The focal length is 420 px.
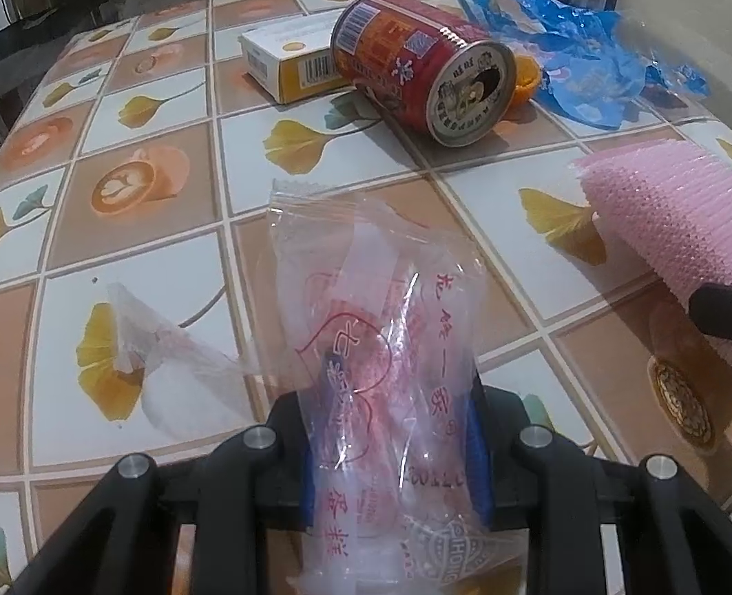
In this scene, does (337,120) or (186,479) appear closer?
(186,479)

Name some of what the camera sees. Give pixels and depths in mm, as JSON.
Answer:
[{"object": "tiled table", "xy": [136, 244], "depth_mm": 176}, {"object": "yellow-white box", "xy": [288, 57], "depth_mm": 216}]

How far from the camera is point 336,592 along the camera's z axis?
79 millimetres

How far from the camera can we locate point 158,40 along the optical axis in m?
0.345

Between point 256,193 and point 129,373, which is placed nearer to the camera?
point 129,373

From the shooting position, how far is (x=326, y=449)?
9.0cm

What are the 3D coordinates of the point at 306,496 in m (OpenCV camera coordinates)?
(-0.011, 0.037, 0.072)

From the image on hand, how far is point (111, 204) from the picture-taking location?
19.2 centimetres

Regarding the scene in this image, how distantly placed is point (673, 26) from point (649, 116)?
60.52 inches

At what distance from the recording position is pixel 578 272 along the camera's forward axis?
0.534 ft

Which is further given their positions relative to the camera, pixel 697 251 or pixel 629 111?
pixel 629 111

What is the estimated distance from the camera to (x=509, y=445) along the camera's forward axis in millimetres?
79

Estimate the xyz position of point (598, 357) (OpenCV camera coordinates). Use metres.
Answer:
(0.085, 0.024, 0.140)

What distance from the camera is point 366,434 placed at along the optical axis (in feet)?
0.309

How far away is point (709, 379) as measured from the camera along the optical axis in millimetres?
128

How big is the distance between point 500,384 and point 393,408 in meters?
0.055

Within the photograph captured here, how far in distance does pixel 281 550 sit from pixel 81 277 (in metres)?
0.145

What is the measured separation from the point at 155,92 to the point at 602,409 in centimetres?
33.9
